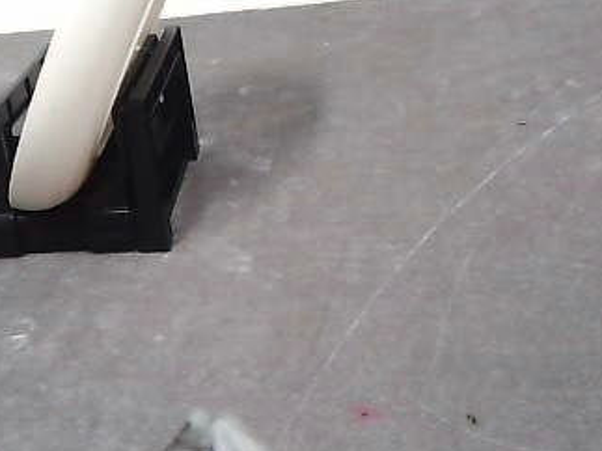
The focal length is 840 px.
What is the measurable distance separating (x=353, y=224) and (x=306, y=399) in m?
0.129

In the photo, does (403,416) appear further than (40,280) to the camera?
No

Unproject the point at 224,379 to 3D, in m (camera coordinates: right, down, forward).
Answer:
(-0.030, 0.061, 0.327)

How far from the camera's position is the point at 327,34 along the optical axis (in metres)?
0.674

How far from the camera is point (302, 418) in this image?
12.01 inches

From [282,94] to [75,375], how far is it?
298 millimetres

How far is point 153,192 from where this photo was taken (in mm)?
405

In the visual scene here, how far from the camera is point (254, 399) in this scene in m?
0.316

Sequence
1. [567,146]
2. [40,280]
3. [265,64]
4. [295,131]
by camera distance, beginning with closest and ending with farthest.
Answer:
[40,280] → [567,146] → [295,131] → [265,64]

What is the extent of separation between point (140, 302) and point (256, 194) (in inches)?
4.27

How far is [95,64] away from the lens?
0.345 metres

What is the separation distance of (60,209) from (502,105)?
0.897 ft

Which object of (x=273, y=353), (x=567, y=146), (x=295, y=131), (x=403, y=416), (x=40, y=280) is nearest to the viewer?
(x=403, y=416)

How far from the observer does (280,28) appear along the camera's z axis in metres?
0.700

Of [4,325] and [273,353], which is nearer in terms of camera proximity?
[273,353]

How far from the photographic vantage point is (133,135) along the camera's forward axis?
1.275 feet

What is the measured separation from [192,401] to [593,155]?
261 millimetres

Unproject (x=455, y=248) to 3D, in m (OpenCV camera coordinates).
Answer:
(0.070, 0.011, 0.396)

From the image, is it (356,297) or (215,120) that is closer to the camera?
(356,297)

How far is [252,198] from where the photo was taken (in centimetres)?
45.5

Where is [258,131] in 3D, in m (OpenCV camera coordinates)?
(-0.027, -0.059, 0.531)

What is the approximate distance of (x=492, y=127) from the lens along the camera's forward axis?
50.2cm

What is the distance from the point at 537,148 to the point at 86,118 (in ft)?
0.814
